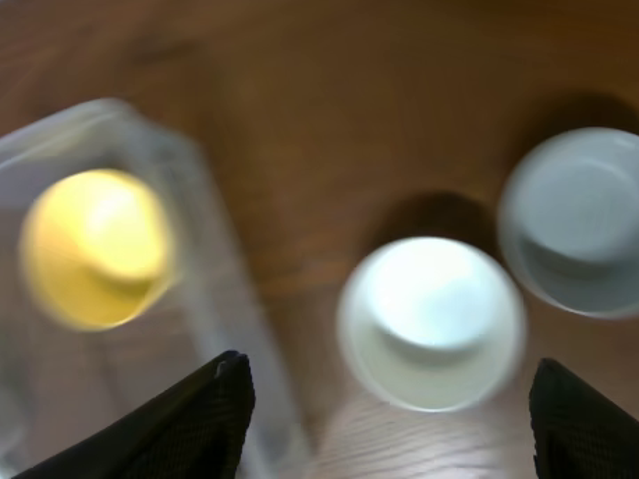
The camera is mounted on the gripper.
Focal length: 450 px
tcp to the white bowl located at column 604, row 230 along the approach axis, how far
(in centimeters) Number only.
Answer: 22.2
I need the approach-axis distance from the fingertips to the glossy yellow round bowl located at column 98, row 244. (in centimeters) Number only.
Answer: 23.3
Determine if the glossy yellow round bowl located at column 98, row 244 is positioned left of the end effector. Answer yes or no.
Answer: Yes.
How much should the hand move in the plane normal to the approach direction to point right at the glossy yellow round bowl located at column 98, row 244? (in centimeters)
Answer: left: 22.2, then down: 8.4
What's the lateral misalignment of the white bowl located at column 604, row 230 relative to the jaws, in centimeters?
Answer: right: 15.6
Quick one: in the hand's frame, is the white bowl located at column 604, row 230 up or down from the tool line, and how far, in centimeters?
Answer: down: 6.5
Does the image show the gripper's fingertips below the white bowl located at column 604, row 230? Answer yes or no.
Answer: Yes.
